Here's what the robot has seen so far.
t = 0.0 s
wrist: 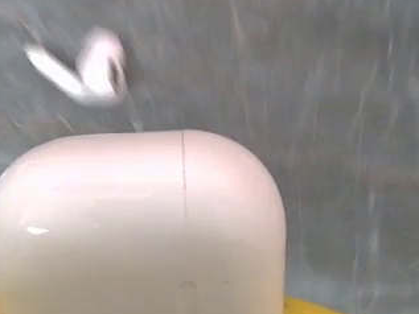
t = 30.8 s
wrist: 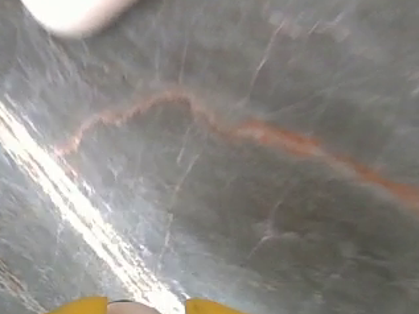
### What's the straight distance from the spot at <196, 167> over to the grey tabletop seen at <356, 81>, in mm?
Around 48 mm.

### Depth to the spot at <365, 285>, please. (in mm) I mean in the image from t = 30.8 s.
The camera is 142 mm from the spot at <365, 285>.

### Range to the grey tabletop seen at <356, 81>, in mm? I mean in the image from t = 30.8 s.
About 137 mm.

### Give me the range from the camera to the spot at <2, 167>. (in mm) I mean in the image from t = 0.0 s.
170 mm, roughly.

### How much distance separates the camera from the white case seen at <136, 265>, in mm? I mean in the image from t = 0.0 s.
72 mm, roughly.

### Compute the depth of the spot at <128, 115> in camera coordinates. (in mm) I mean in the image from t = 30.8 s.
Approximately 148 mm.

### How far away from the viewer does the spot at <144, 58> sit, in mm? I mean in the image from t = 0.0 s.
Looks like 173 mm.

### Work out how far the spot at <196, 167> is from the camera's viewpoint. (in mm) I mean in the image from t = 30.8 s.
Roughly 146 mm from the viewpoint.

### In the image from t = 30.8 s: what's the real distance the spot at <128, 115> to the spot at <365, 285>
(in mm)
Roughly 78 mm.

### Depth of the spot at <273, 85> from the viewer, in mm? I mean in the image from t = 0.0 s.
I'd say 179 mm.

